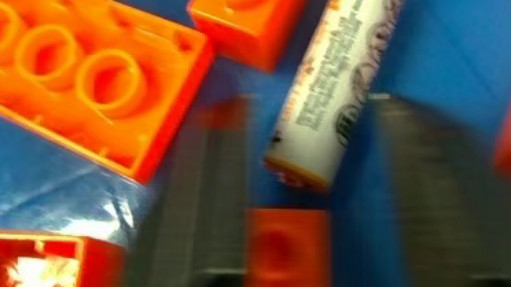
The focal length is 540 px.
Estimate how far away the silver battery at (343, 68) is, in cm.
10.8
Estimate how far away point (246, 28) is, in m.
0.106
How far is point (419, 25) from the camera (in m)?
0.120
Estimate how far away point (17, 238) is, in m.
0.093
